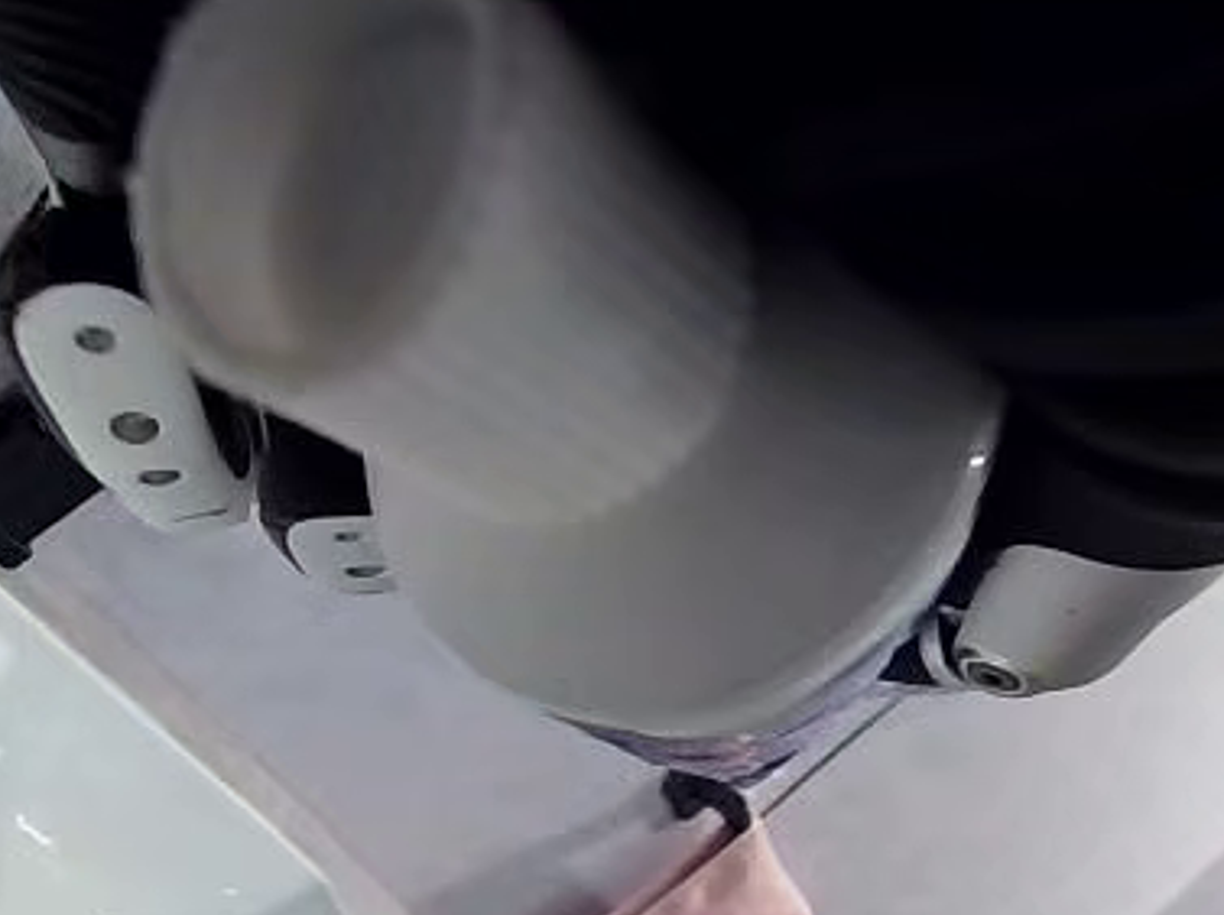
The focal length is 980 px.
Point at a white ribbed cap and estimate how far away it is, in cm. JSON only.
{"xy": [410, 231], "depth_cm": 5.5}
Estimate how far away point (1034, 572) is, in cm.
8.8
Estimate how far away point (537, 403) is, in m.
0.065
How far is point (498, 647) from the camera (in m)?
0.088
